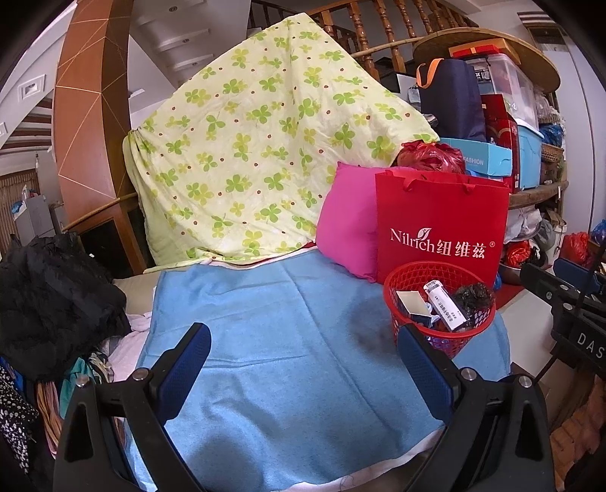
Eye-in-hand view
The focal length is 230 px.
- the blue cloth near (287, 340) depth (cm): 52.7
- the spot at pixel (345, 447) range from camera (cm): 27.3
